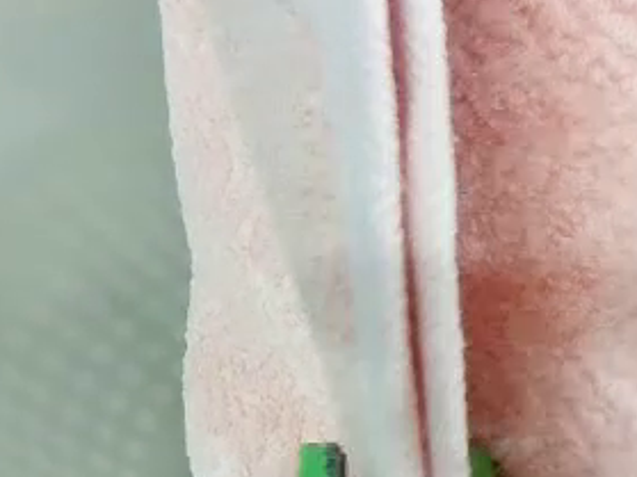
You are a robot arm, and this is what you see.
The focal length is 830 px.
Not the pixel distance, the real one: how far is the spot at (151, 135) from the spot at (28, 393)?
Close to 17.9 cm.
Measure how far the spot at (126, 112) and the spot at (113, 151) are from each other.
Estimated: 2.5 cm.
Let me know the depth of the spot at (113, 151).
It's 49.8 cm away.
